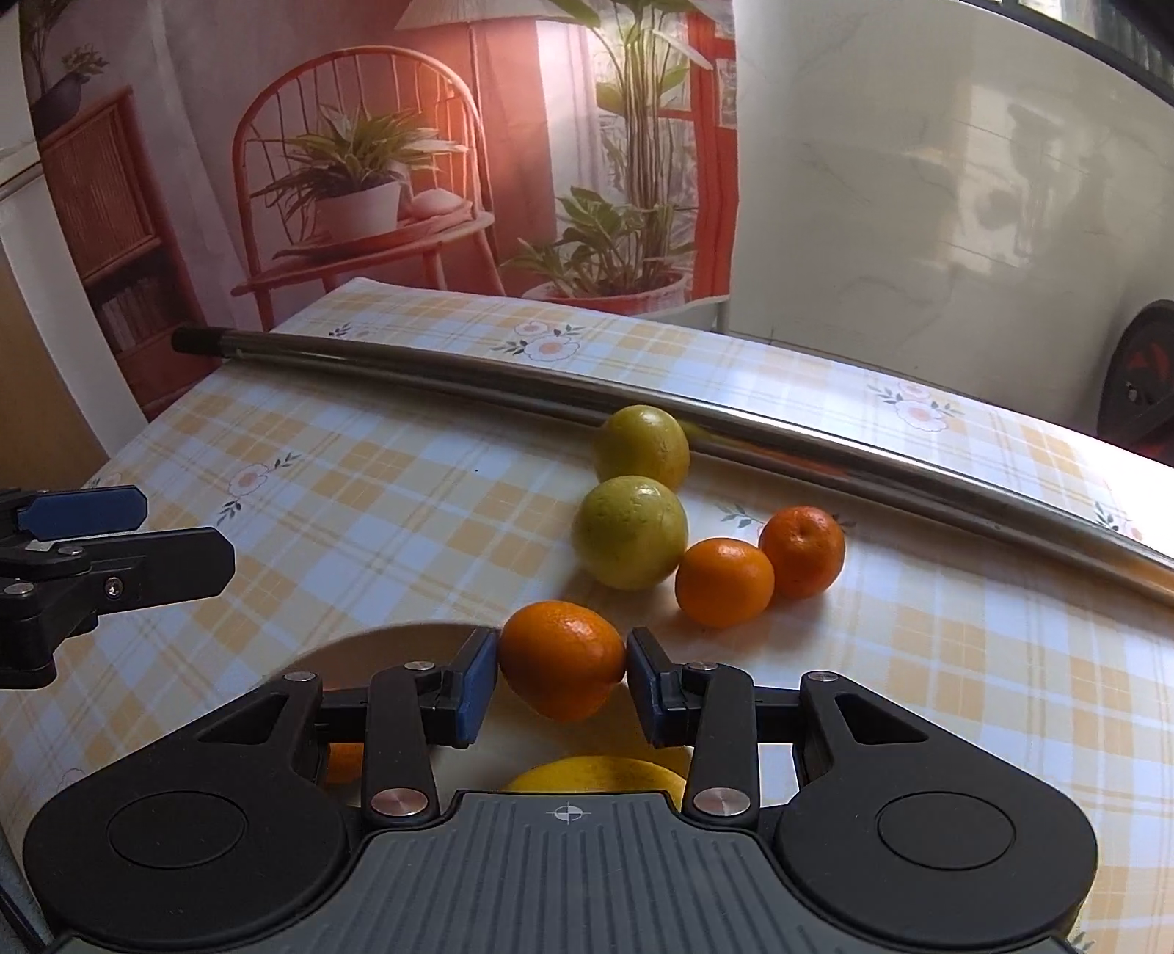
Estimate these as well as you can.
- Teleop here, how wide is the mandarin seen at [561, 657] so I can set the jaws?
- 0.031m
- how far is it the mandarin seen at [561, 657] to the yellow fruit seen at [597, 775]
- 0.037m
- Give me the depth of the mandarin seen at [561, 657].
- 0.126m
